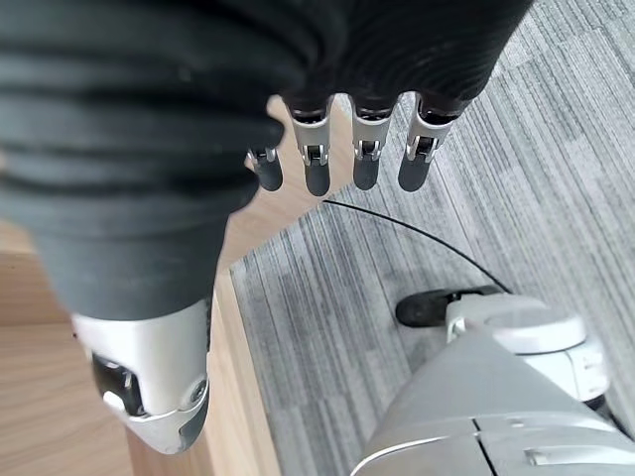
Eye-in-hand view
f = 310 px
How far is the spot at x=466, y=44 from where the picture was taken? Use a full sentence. From the lens, the spot at x=466, y=44 is about 0.067m away.
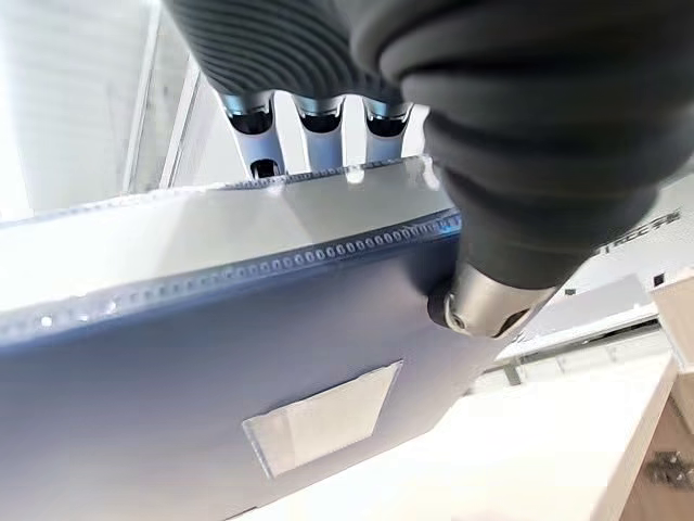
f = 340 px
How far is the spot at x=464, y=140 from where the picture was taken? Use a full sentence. From the lens, the spot at x=464, y=140 is about 0.061m away.
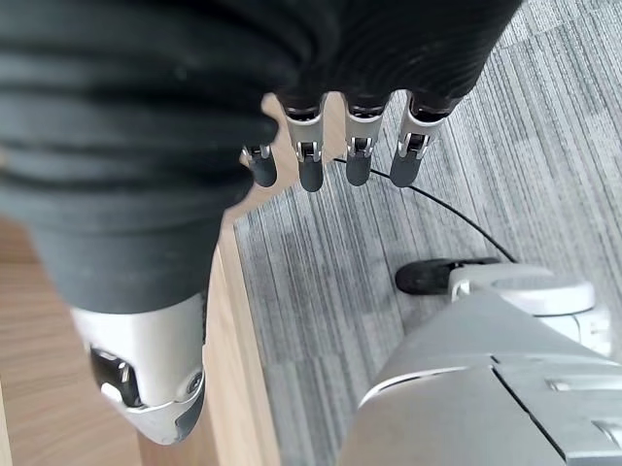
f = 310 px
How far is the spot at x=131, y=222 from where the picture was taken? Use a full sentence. From the lens, the spot at x=131, y=222 is about 0.049m away.
